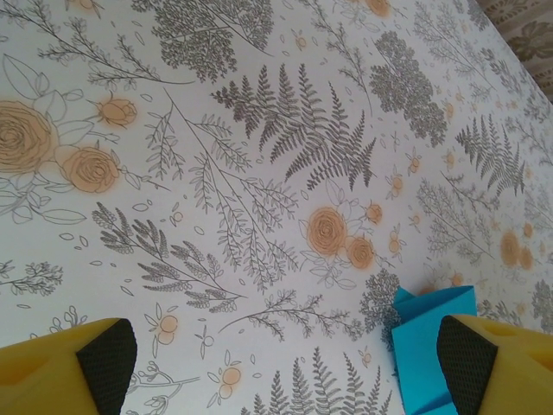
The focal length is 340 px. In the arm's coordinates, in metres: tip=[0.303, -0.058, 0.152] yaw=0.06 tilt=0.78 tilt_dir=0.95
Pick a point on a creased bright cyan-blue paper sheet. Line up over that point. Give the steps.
Creased bright cyan-blue paper sheet: pixel (425, 393)
Where the gripper would land: (168, 288)
Offset right in the picture ≈ 0.229 m
Offset up in the picture ≈ -0.110 m
Picture right, in the arm's axes = (cos(yaw), sin(yaw)) = (cos(0.06), sin(0.06)) = (0.998, 0.060)
Picture up, in the arm's axes = (-sin(yaw), cos(yaw)) = (-0.060, 0.998)
Move = offset right × picture right + offset up × picture up = 0.229 × (0.998, 0.060) + (-0.110) × (-0.060, 0.998) = (0.235, -0.096) m
Target = tip + move = (0.303, -0.058) + (0.235, -0.096) = (0.538, -0.154) m
Distance to move = √(0.235² + (-0.096)²) = 0.254 m
Lined up to begin with (within 0.02 m)? 0.254 ≥ 0.02, so no
